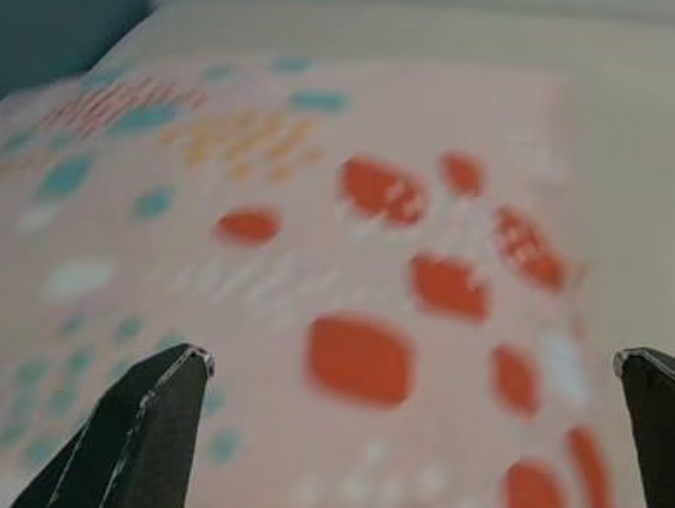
Question: Which object lies further away from the lens, point (213, 211) or point (69, 448)? Return JSON.
Answer: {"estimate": "point (213, 211)"}

Question: Which object lies further away from the lens, point (663, 339) or point (119, 76)? Return JSON.
Answer: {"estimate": "point (663, 339)"}

